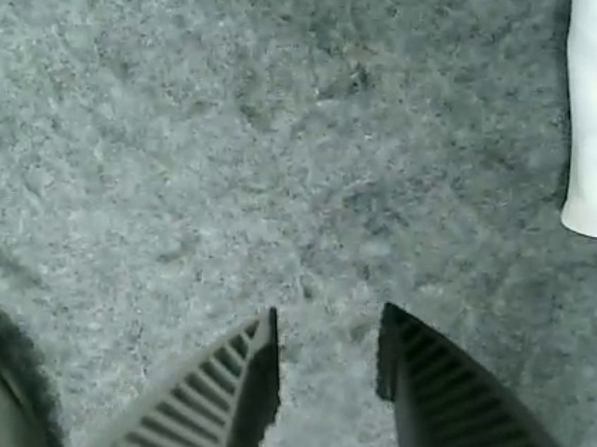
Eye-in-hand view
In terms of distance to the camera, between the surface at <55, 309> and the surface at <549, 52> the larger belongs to the surface at <55, 309>.
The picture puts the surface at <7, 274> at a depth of 227 mm.
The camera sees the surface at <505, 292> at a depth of 221 mm.
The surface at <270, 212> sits 216 mm from the camera.
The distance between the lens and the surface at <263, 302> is 226 mm.
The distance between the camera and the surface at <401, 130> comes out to 206 mm.
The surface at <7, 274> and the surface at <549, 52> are 195 mm apart.
